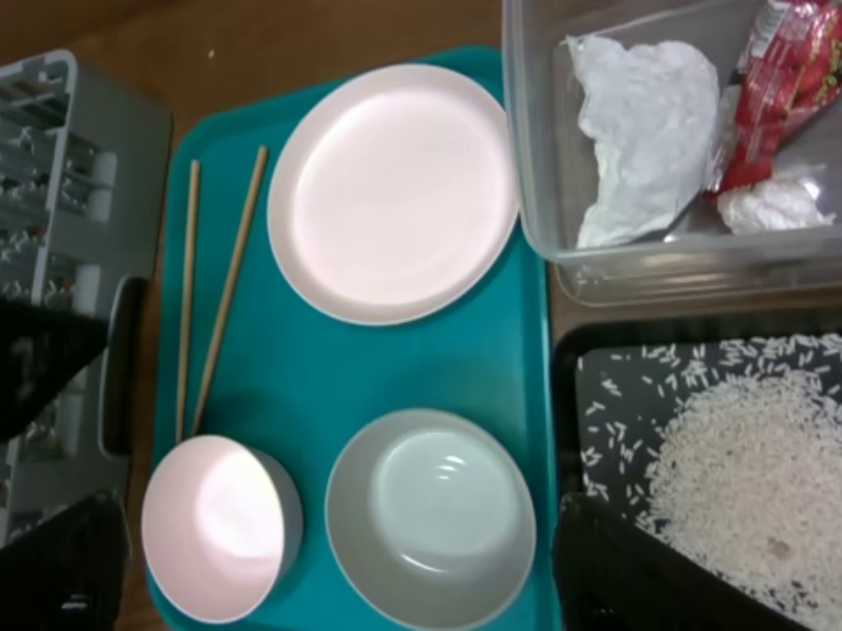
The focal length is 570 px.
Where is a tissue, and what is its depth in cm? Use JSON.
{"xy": [651, 88], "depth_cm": 31.5}
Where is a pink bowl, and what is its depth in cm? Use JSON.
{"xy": [223, 510], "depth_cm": 42.4}
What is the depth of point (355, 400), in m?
0.399
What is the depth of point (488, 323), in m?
0.366
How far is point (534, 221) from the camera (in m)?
0.263
